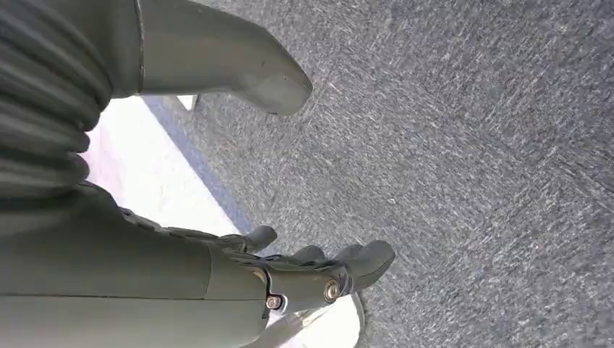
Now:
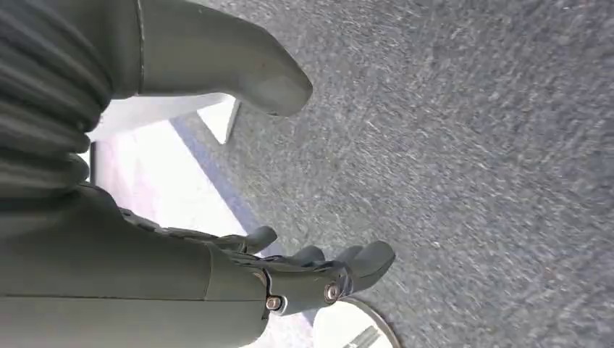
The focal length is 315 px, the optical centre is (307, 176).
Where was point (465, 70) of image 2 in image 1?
[420, 31]
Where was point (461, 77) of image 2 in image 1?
[417, 39]
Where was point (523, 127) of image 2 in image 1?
[470, 87]
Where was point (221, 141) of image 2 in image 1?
[188, 107]
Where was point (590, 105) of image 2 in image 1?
[527, 65]
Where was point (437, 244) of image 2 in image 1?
[393, 201]
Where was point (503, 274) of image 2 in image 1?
[449, 225]
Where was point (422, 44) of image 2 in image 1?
[382, 5]
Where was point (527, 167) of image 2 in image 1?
[472, 125]
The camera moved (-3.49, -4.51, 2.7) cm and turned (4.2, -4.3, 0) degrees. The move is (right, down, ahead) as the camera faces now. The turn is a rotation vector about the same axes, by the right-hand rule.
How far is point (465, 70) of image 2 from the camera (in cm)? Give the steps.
In image 1: (420, 31)
Lens distortion: small
With the camera's turn undone = (420, 31) rotated by (-4.2, 4.3, 0) degrees = (443, 54)
Shift in x = 443 - 465 = -22 px
Pixels from centre = 443 - 307 = 136 px
Depth = (focal length * move right - pixels from centre * move ahead) / shift = (315 * (-3.49) - 136 * 2.7) / (-22) = (-1099.35 - 367.2) / (-22) = -1466.55 / (-22) = 66.7 cm
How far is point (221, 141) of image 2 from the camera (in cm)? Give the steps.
In image 1: (188, 107)
Lens distortion: small
With the camera's turn undone = (188, 107) rotated by (-4.2, 4.3, 0) degrees = (216, 132)
Shift in y = 132 - 141 = -9 px, too small to triangulate
Estimated depth: about 140.8 cm
